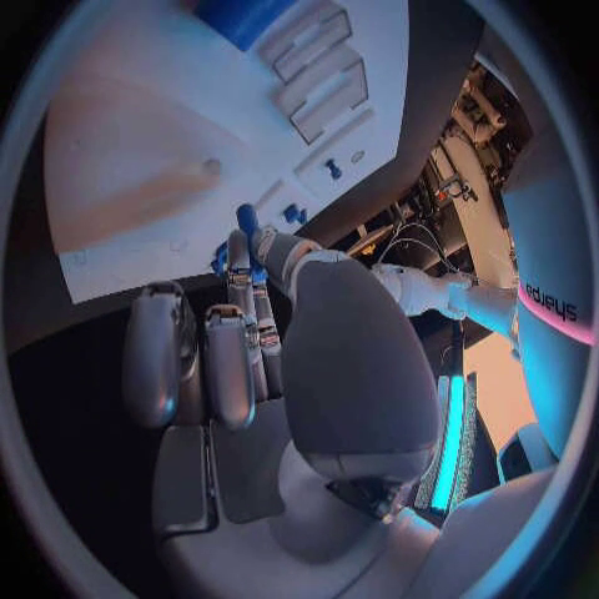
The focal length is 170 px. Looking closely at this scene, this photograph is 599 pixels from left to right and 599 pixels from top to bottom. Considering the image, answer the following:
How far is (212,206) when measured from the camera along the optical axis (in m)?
0.162

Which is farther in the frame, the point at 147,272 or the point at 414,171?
the point at 414,171

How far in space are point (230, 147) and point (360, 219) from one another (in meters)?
0.554

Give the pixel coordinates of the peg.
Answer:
[245,225]

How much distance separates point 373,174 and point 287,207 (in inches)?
7.82

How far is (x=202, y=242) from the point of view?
0.681 ft

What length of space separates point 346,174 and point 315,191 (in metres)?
0.057

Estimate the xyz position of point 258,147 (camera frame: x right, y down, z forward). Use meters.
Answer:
(-0.033, -0.111, 0.127)

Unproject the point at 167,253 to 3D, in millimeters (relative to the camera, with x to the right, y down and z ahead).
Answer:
(-167, -47, 178)

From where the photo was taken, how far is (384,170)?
0.286m

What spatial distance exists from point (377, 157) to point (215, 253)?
0.305m

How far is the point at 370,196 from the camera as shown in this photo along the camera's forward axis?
1.294 feet

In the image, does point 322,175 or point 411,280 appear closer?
point 322,175

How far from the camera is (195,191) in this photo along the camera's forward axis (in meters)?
0.129

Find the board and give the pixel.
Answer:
[137, 175]

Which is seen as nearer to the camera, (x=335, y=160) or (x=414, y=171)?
(x=335, y=160)

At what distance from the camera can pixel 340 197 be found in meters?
0.319

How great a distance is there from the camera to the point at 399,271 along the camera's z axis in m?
0.362

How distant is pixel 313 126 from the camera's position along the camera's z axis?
11.2 centimetres
